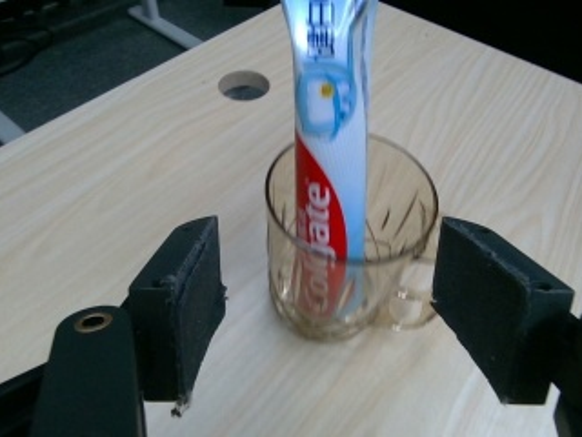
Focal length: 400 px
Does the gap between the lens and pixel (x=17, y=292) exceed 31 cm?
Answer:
No.
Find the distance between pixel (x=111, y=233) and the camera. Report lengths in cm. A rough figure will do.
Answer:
Roughly 28 cm.
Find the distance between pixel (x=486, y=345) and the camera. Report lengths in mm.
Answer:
Roughly 80 mm.
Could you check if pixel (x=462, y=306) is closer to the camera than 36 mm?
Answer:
No.
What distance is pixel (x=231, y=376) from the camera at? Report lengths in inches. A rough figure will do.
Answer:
Roughly 9 in.
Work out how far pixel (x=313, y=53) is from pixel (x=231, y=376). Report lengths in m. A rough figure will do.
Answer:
Roughly 0.17 m.
